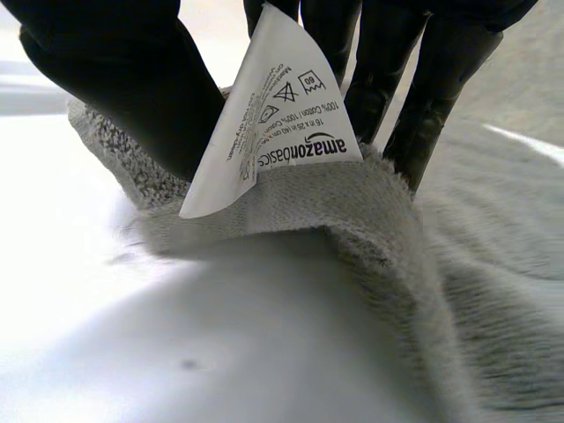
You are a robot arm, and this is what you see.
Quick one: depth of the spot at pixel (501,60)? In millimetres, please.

about 601 mm

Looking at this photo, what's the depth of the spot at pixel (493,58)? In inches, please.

about 24.1 in

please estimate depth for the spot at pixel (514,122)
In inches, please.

about 23.8 in

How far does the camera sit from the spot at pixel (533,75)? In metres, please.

about 0.571 m

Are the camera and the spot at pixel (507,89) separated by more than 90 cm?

no

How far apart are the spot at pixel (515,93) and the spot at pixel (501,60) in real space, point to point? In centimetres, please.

about 6.4 cm

